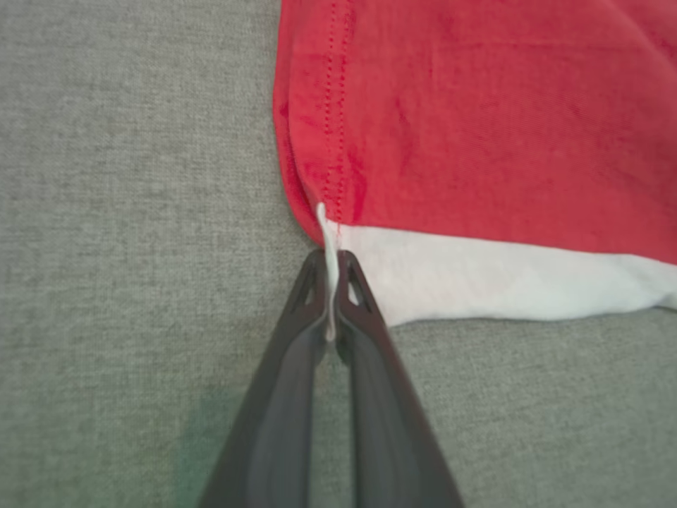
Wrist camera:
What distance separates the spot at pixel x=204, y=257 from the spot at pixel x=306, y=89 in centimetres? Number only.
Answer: 6.3
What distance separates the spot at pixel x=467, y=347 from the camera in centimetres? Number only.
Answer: 10.9
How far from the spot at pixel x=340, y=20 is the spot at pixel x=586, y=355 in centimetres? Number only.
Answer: 14.1
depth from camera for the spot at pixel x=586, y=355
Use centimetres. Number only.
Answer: 12.2
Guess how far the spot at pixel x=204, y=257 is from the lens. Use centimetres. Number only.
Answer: 9.2
